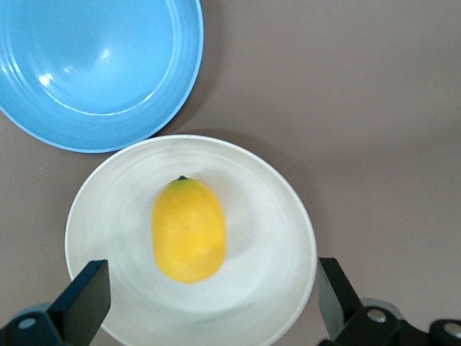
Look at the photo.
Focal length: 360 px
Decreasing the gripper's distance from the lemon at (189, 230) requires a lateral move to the left.
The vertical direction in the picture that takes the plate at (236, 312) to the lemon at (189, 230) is up.
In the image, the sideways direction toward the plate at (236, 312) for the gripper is right.
